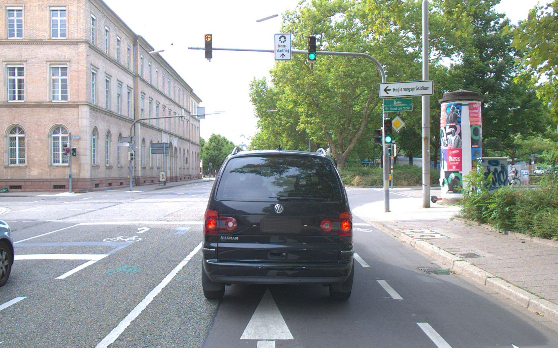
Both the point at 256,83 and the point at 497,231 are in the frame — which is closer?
the point at 497,231

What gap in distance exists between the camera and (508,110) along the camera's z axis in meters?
38.0

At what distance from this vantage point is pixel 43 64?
34.8 meters

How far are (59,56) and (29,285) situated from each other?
32.1 m

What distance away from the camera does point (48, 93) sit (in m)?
34.9

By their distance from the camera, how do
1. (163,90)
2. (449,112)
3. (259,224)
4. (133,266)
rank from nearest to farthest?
1. (259,224)
2. (133,266)
3. (449,112)
4. (163,90)

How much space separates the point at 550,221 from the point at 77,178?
32.2 m

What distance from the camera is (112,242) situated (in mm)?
10311

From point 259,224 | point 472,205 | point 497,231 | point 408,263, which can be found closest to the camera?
point 259,224

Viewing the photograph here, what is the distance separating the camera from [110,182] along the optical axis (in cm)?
3960

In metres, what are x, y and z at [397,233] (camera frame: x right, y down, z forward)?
(2.87, 1.39, 12.01)

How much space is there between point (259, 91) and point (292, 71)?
71.2 ft

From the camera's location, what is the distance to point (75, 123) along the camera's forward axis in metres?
34.9

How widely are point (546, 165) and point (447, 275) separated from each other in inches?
212

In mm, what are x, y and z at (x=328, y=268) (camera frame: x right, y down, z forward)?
(522, 949, 5233)

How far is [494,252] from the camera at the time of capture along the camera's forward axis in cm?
861

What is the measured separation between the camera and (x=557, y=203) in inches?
382

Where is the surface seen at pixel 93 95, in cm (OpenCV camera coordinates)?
(-1389, -561, 3734)

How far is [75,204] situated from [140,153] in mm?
25067

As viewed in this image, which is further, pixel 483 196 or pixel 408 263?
pixel 483 196

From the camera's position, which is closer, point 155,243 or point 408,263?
point 408,263

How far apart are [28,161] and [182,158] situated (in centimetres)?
3562

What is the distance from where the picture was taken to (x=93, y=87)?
122ft
